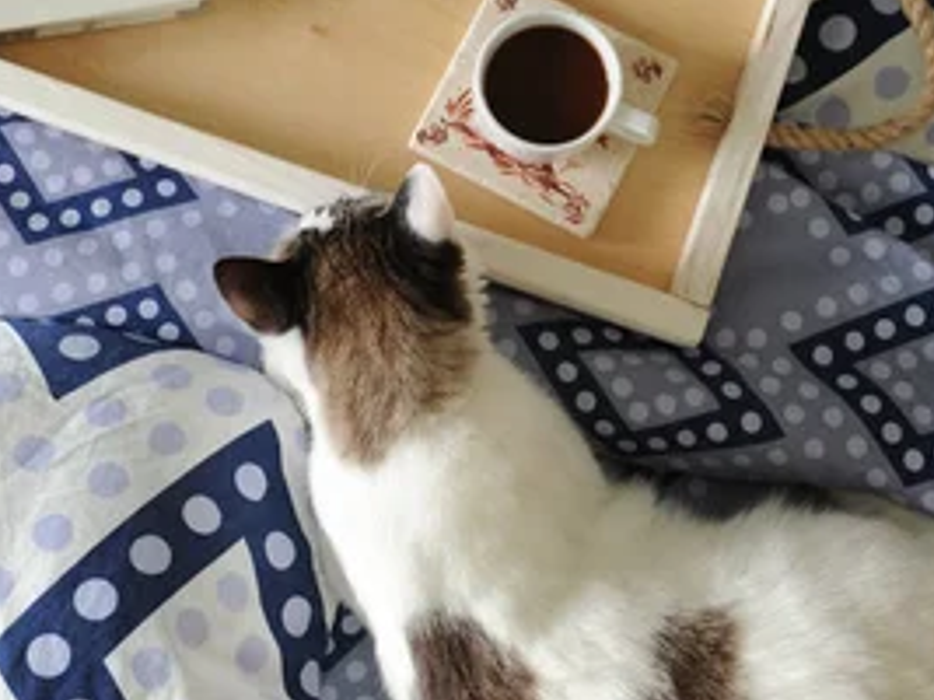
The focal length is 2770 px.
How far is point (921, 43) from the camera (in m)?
1.39
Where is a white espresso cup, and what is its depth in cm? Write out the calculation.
Location: (554, 89)
Endpoints: (477, 57), (659, 127)
Size in pixels = sqrt((659 - 477)**2 + (127 - 57)**2) = 195 px
Physical size ~ 9.5 cm
Depth = focal length * physical size / size in pixels = 2770 * 9.5 / 195 = 134.9 cm
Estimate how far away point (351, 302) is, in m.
1.27
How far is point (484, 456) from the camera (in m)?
1.27
